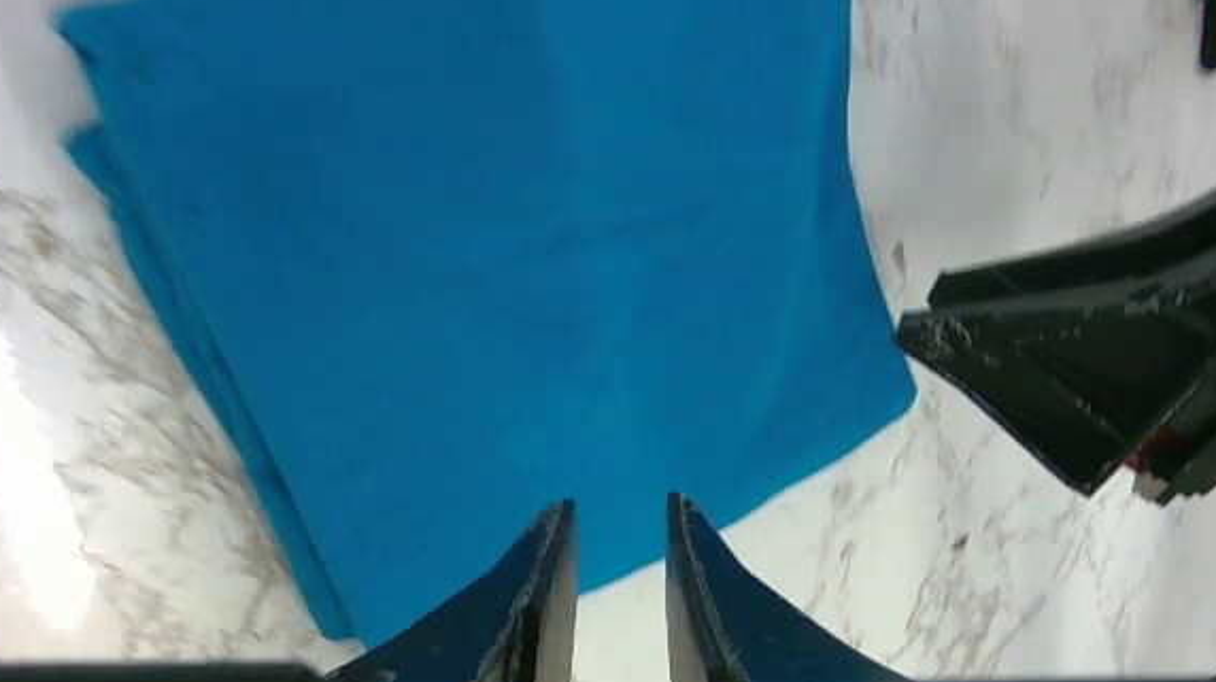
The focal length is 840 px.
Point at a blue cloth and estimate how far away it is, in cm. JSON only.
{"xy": [490, 222], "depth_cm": 24.5}
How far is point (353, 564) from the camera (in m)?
0.261
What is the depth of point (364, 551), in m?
0.261
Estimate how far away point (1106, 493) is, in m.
0.484
